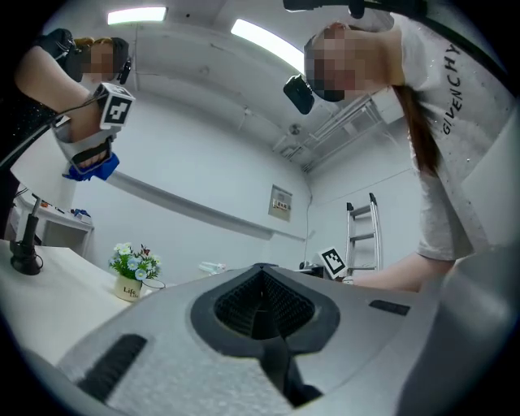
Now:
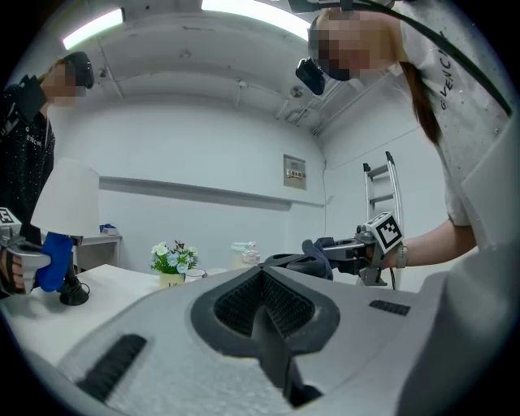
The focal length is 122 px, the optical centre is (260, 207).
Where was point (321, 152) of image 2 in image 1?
[308, 188]
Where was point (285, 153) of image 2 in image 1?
[274, 183]
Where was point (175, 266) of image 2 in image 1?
[133, 271]
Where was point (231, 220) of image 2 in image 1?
[209, 240]
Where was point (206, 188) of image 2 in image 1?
[190, 202]
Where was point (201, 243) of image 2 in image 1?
[169, 255]
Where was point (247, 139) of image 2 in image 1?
[241, 163]
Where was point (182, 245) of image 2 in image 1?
[147, 251]
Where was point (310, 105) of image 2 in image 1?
[305, 143]
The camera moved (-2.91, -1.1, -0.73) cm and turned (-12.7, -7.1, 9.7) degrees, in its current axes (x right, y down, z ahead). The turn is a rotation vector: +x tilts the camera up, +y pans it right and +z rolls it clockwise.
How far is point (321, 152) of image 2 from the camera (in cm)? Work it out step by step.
Match in image 1: (308, 188)
Lens distortion: too large to triangulate
Depth: about 237.5 cm
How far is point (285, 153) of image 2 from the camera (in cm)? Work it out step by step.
Match in image 1: (274, 183)
Lens distortion: small
With the camera's turn undone = (274, 183) rotated by (12.7, 7.1, -9.7) degrees = (284, 149)
Shift in y = 149 - 153 = -4 px, too small to triangulate
Depth: about 200.7 cm
